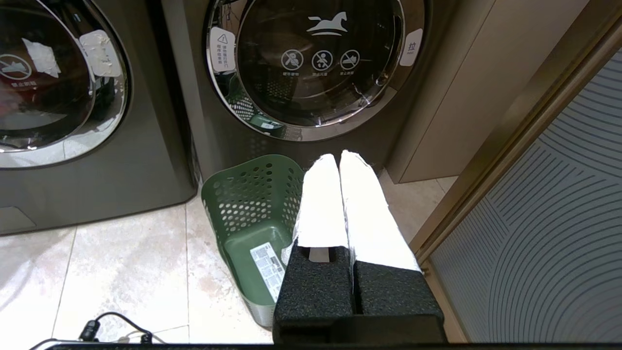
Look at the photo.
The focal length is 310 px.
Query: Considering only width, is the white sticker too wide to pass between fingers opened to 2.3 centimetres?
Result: Yes.
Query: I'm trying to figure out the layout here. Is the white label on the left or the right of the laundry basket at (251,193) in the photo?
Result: Right.
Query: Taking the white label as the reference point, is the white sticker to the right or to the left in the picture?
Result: Left.
